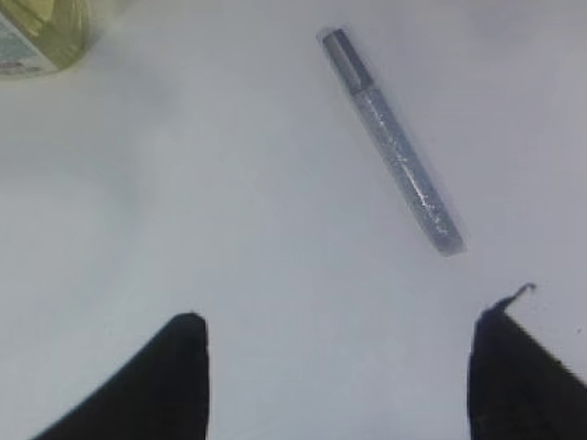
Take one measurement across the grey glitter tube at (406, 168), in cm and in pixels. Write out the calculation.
Real size ≈ 13.1 cm
Endpoints: (330, 31), (453, 253)
Size in the image = sqrt((453 - 330)^2 + (253 - 31)^2) = 254 px
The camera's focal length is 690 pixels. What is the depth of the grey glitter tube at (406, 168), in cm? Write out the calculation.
Depth = focal length * real size / size in the image = 690 * 13.1 / 254 = 35.6 cm
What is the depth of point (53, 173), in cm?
33.1
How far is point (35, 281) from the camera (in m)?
0.328
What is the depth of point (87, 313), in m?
0.331
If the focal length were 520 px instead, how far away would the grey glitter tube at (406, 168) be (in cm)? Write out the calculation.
Depth = focal length * real size / size in the image = 520 * 13.1 / 254 = 26.8 cm
